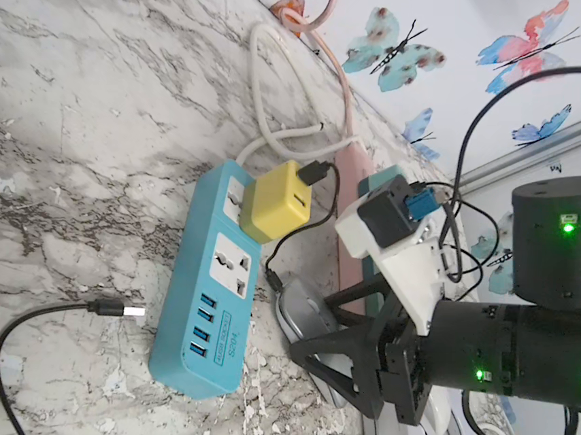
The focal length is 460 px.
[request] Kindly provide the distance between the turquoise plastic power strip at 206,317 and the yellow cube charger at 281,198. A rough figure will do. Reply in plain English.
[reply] Just about 9cm.
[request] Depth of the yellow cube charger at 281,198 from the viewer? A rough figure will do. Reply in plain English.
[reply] The depth is 30cm.
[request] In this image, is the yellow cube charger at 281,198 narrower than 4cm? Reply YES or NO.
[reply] NO
